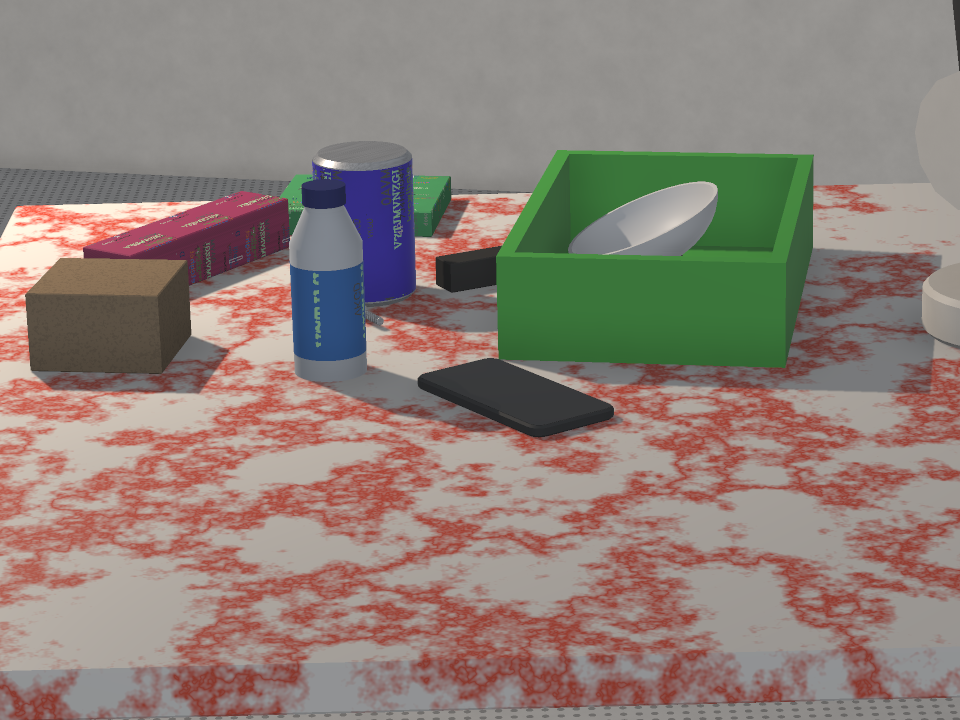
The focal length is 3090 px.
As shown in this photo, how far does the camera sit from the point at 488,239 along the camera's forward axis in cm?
245.6

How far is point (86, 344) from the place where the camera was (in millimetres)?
2149

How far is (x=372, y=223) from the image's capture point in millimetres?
2266

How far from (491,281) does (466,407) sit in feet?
0.941

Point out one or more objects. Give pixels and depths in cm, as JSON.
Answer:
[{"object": "box", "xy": [467, 269], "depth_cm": 231.9}]

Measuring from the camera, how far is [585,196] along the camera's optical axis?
241.7 centimetres

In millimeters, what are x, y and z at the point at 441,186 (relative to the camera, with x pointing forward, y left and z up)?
(2535, 32, 142)

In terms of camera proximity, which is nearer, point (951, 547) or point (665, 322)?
point (951, 547)

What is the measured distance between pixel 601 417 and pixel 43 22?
153.71 inches

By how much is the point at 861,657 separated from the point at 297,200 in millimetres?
953

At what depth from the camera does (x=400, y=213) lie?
2.276 m

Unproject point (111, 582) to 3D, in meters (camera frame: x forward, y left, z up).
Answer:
(1.784, 0.213, -0.128)

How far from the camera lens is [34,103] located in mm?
5825

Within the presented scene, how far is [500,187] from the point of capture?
18.485ft

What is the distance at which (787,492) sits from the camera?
189.8cm

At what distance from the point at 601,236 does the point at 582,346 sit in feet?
0.738

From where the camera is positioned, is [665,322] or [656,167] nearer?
[665,322]

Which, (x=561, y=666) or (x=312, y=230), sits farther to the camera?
(x=312, y=230)
